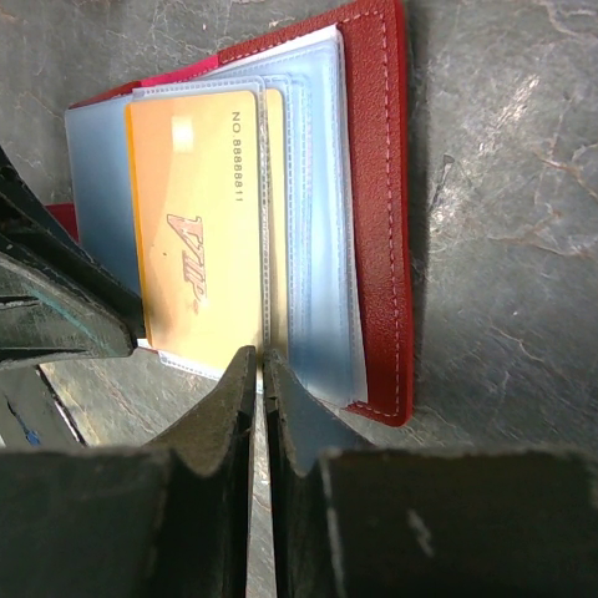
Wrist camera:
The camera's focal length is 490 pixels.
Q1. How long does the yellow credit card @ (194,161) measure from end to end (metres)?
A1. 0.087

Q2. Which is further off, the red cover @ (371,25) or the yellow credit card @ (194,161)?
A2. yellow credit card

